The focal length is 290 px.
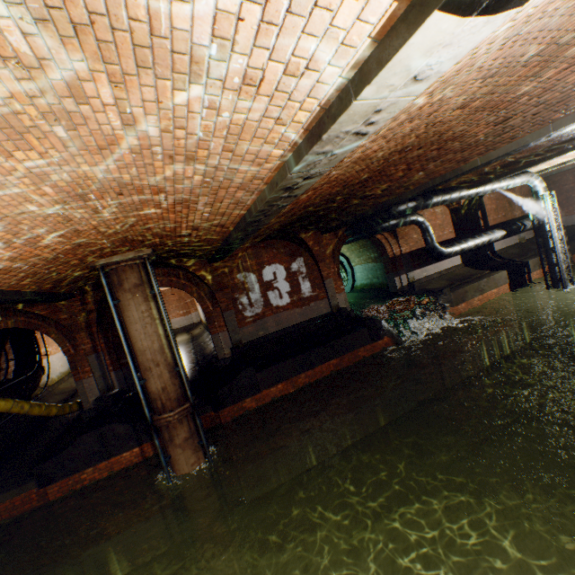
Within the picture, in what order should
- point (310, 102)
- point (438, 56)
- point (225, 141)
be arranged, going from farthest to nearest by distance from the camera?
point (225, 141)
point (310, 102)
point (438, 56)

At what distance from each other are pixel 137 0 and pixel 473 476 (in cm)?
1346

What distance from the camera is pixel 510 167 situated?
9.66 metres

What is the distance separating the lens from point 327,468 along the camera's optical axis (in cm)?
1102

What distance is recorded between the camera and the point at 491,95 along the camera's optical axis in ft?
12.5

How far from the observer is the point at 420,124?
4.08 metres

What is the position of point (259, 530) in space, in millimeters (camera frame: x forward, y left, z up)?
(9477, 933, -8011)

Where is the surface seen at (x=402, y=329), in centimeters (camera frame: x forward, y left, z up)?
(1308, -521, -190)

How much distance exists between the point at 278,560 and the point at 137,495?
4736mm

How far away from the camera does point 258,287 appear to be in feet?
42.3

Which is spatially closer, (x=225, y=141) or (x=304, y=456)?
(x=225, y=141)

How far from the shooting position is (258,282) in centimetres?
1289

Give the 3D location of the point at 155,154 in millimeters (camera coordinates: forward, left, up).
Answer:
(2750, 1259, 1268)

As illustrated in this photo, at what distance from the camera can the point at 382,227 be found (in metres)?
12.9

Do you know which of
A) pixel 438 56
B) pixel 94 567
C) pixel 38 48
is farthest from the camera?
pixel 94 567

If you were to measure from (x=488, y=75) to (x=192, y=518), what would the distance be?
35.7 feet

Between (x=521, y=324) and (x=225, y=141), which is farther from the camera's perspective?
(x=521, y=324)

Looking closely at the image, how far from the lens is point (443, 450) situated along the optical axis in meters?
11.0

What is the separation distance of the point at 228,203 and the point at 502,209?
21289 millimetres

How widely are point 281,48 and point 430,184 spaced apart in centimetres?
673

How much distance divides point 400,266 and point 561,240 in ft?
23.7

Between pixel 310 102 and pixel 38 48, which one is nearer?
pixel 38 48

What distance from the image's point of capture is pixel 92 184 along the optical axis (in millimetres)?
3105
